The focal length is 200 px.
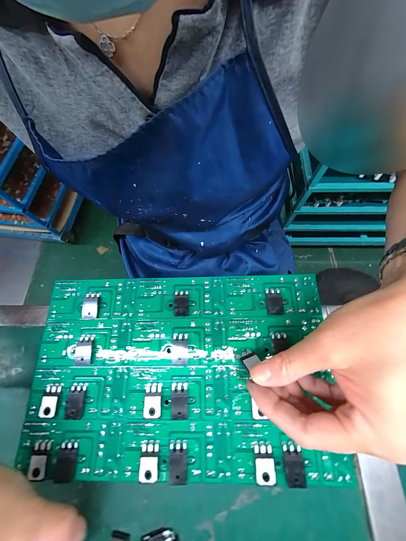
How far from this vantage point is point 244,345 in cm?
19.2

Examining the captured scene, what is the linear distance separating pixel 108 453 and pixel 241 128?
29.4 cm

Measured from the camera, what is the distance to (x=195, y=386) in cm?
18.4

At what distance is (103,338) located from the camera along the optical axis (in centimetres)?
20.1

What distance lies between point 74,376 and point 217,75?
0.268m

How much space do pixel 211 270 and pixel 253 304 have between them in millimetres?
141

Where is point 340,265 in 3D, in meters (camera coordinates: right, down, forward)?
(0.741, -0.027, 1.062)

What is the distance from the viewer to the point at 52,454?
0.561 ft

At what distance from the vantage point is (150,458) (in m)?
0.165

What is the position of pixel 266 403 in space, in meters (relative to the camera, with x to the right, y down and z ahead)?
(0.043, 0.090, 0.134)

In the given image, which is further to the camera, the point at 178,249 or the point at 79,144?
the point at 178,249

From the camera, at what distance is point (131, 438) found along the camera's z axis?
174 millimetres

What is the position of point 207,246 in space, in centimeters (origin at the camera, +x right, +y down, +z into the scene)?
(0.7, -3.6, 28.8)

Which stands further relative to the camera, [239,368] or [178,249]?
[178,249]

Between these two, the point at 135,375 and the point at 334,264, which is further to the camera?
the point at 334,264

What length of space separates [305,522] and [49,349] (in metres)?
0.280

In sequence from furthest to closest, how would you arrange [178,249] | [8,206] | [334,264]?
[334,264] → [8,206] → [178,249]

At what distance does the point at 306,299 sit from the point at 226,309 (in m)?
0.083

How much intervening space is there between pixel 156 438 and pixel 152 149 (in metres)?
0.239

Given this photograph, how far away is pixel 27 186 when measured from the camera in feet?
2.870

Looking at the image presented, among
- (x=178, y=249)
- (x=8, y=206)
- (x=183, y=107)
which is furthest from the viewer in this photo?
(x=8, y=206)

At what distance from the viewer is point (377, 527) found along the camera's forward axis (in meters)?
0.162

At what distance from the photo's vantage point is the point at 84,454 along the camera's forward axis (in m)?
0.171
